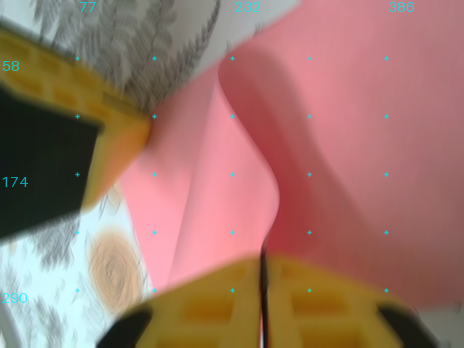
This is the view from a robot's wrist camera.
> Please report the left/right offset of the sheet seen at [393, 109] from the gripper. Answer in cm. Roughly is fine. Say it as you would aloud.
four centimetres to the right
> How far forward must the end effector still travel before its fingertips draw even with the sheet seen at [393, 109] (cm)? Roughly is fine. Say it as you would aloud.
two centimetres
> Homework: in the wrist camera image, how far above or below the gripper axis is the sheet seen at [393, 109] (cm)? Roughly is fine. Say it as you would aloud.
four centimetres up
